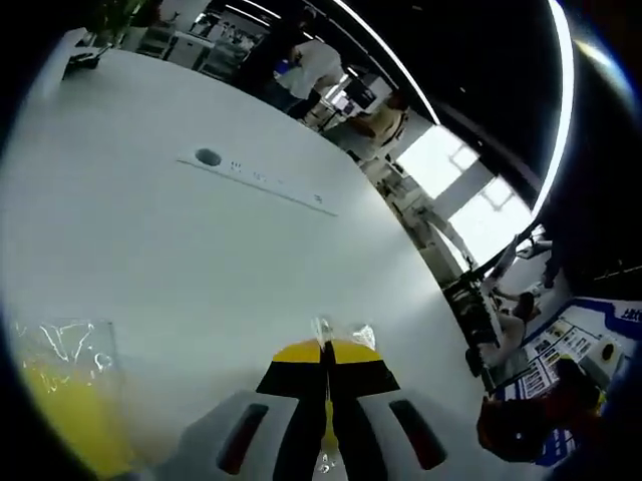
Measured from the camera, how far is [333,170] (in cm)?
62.0

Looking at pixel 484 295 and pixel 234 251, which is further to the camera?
pixel 484 295

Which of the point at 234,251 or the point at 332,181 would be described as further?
the point at 332,181

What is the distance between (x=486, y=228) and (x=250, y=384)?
199.58 inches

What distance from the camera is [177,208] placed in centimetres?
17.0

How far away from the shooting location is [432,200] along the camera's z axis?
15.200 ft

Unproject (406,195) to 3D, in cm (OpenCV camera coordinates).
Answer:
(197.5, -108.1, 480.1)

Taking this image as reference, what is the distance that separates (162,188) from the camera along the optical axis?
16.7 centimetres

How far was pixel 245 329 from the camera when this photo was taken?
15.0 cm

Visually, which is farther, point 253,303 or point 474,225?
point 474,225

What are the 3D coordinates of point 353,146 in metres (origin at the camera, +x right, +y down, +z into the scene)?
(0.268, -0.883, 1.853)

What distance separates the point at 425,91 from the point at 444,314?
5393 millimetres

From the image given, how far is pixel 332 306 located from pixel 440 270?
7.232ft

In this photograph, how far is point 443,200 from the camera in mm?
4449

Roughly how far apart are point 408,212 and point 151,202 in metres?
5.104

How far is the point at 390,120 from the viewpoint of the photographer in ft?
5.294

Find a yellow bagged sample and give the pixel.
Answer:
(62, 401)

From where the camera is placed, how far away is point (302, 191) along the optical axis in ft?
1.236
